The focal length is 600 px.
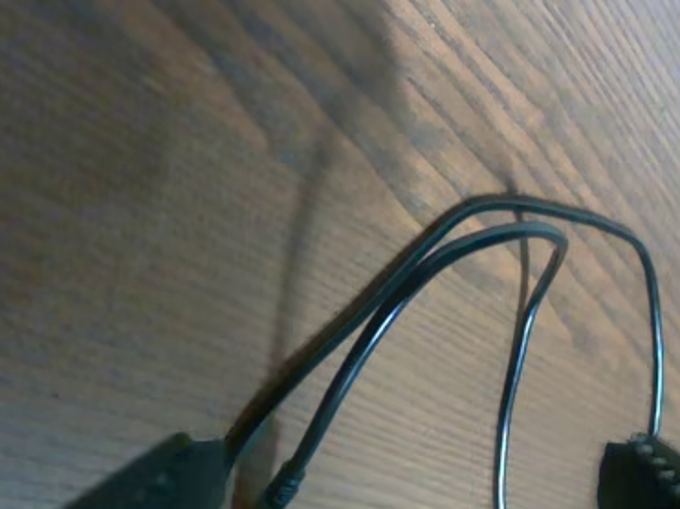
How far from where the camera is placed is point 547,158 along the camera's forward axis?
222mm

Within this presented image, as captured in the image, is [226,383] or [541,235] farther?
[541,235]

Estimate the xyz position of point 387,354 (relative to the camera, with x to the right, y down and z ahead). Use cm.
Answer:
(1.6, 3.2, 19.2)

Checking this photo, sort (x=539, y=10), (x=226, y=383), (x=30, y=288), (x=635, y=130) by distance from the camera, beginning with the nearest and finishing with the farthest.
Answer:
(x=30, y=288)
(x=226, y=383)
(x=539, y=10)
(x=635, y=130)

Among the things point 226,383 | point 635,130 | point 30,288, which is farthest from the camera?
point 635,130

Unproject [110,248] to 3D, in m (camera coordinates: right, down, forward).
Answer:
(-0.051, -0.001, 0.143)

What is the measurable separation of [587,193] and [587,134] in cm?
2.4

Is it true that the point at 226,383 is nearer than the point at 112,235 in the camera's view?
No

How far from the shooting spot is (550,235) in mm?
229

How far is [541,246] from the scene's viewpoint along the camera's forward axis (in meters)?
0.23

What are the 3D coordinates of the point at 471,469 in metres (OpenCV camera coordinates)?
(0.051, 0.082, 0.222)

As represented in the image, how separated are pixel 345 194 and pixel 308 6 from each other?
5.2 centimetres

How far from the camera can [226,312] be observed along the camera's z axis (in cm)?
16.0

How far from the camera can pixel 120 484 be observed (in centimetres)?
7.8

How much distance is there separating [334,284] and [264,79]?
0.06 metres

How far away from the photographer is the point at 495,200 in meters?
0.21

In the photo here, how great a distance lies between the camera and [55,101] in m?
0.13

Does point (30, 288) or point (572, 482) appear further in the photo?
point (572, 482)

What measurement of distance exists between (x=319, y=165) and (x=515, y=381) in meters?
0.12

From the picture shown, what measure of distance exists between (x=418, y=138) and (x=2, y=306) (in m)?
0.12

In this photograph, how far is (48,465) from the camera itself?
14.2 cm

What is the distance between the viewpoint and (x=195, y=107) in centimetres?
14.8

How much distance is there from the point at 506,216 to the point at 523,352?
0.180 ft
